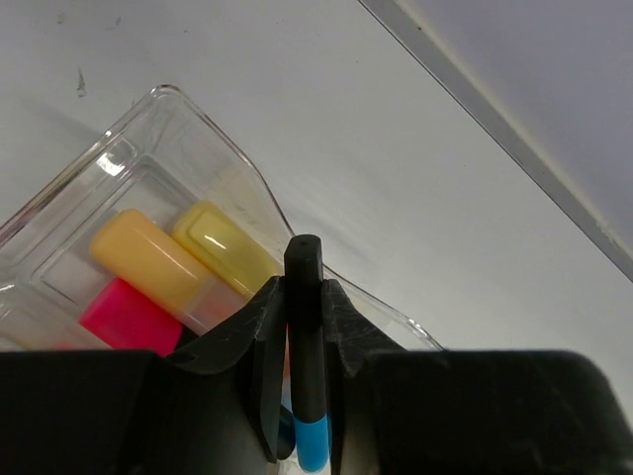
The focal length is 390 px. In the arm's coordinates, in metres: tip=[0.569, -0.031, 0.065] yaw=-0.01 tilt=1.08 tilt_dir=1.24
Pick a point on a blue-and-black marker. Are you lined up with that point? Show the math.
Blue-and-black marker: at (302, 257)
Going straight down, the gripper lands at: (258, 284)
Gap right in the image ~ -0.012 m (as if seen from straight overhead; perspective puts the point's pixel right of the landing spot)
Gap up in the image ~ 0.009 m
Image right, in the arm's axes = (cos(yaw), sin(yaw)) = (cos(-0.01), sin(-0.01)) = (1.000, -0.010)
Image up, in the arm's axes = (-sin(yaw), cos(yaw)) = (0.010, 1.000)
Move = gap right * image right + gap up * image up = -0.012 * (1.000, -0.010) + 0.009 * (0.010, 1.000) = (-0.012, 0.009) m
New position = tip + move = (0.569, -0.031) + (-0.012, 0.009) = (0.557, -0.022) m
Length of the move = sqrt((-0.012)**2 + 0.009**2) = 0.015 m
Lined up (within 0.02 m)? 0.015 < 0.02, so yes
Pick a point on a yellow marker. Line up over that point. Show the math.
Yellow marker: at (205, 232)
Going straight down, the gripper lands at: (258, 284)
Gap right in the image ~ -0.031 m
Gap up in the image ~ 0.022 m
Image right, in the arm's axes = (cos(yaw), sin(yaw)) = (cos(-0.01), sin(-0.01)) = (1.000, -0.010)
Image up, in the arm's axes = (-sin(yaw), cos(yaw)) = (0.010, 1.000)
Move = gap right * image right + gap up * image up = -0.031 * (1.000, -0.010) + 0.022 * (0.010, 1.000) = (-0.031, 0.022) m
New position = tip + move = (0.569, -0.031) + (-0.031, 0.022) = (0.538, -0.009) m
Length of the move = sqrt((-0.031)**2 + 0.022**2) = 0.038 m
Lined up to begin with (within 0.02 m)? 0.038 >= 0.02, so no
